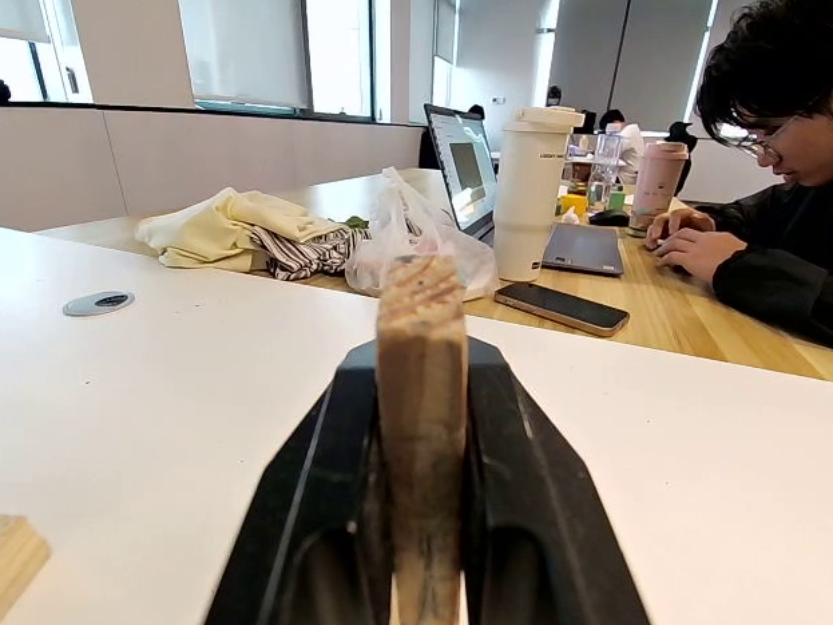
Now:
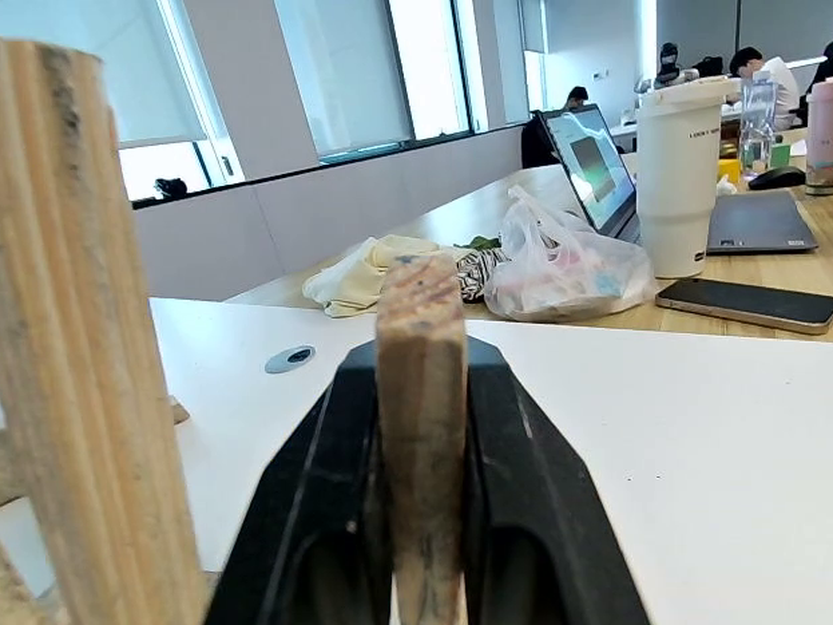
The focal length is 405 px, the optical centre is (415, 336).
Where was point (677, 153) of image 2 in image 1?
[528, 168]
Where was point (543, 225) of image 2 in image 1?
[410, 211]
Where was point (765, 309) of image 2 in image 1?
[573, 313]
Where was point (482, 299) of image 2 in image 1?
[342, 272]
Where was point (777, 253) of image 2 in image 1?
[593, 274]
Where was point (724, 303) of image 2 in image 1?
[545, 305]
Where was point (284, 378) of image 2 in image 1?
[87, 322]
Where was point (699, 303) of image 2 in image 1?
[527, 302]
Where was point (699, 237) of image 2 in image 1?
[537, 248]
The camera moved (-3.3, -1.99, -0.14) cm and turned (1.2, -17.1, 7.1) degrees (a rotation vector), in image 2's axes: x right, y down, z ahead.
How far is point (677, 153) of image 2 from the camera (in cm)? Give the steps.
Same point in image 1: (528, 168)
Lens distortion: small
Without the rotation = (528, 168) rotated by (-1.2, 17.1, -7.1) degrees = (647, 134)
Parallax in x = 647 - 677 = -30 px
Pixels from centre = 647 - 415 = 232 px
Depth = (focal length * move right - pixels from centre * move ahead) / parallax = (405 * (-3.3) - 232 * (-0.14)) / (-30) = (-1336.5 - (-32.48)) / (-30) = -1304.02 / (-30) = 43.5 cm
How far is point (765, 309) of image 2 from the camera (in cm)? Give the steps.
Same point in image 1: (573, 313)
Lens distortion: small
Without the rotation = (573, 313) rotated by (-1.2, 17.1, -7.1) degrees = (731, 287)
Parallax in x = 731 - 765 = -34 px
Pixels from centre = 731 - 415 = 316 px
Depth = (focal length * move right - pixels from centre * move ahead) / parallax = (405 * (-3.3) - 316 * (-0.14)) / (-34) = (-1336.5 - (-44.24)) / (-34) = -1292.26 / (-34) = 38.0 cm
